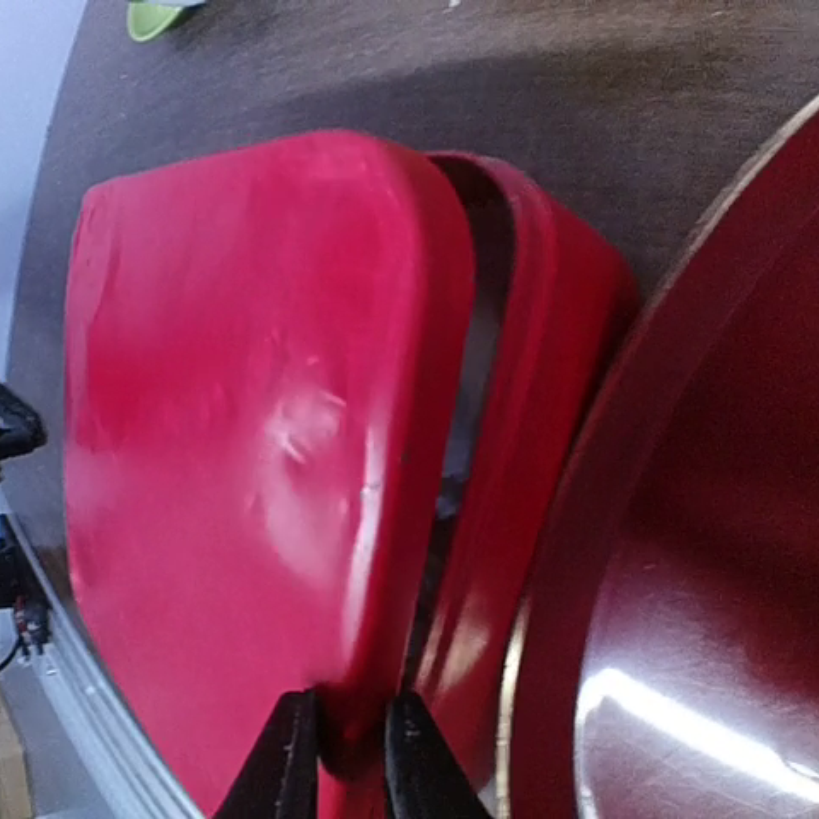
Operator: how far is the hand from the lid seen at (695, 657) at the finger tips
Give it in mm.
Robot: 84
